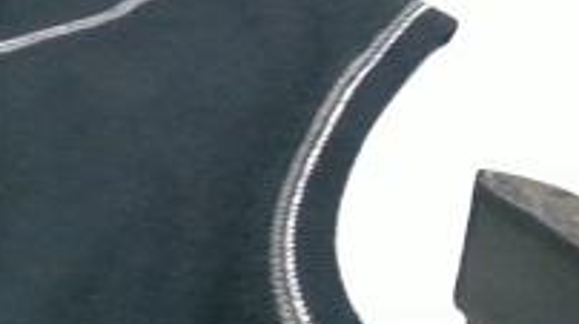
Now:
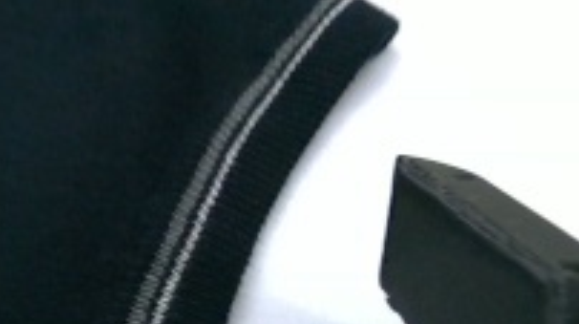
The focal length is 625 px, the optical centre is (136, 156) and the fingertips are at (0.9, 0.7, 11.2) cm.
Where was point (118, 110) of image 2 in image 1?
[270, 70]
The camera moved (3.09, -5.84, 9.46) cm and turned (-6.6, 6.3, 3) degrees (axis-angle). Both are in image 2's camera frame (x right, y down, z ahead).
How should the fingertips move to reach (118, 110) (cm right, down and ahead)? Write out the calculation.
Match in image 1: (270, 70)
Lens distortion: small
With the camera's turn undone = (270, 70) rotated by (6.6, -6.3, -3) degrees = (195, -8)
Disparity in y = -8 − 110 = -118 px
Pixels from centre = -8 − 156 = -164 px
Depth = (focal length × move down − pixels from centre × move ahead) / disparity = (625 × (-5.84) − (-164) × 9.46) / (-118) = (-3650 − (-1551.44)) / (-118) = -2098.56 / (-118) = 17.8 cm
Right of the camera = (x − centre x) × depth / focal length = (118 − 136) × 17.8 / 625 = -0.5 cm
Down from the camera = (y − centre y) × depth / focal length = (110 − 156) × 17.8 / 625 = -1.3 cm
Offset = (right, down, depth) − fingertips = (-0.5, -1.3, 17.8) − (0.9, 0.7, 11.2) = (-1.4, -2.0, 6.6) cm
If I closed now, would that point be between the fingertips? no
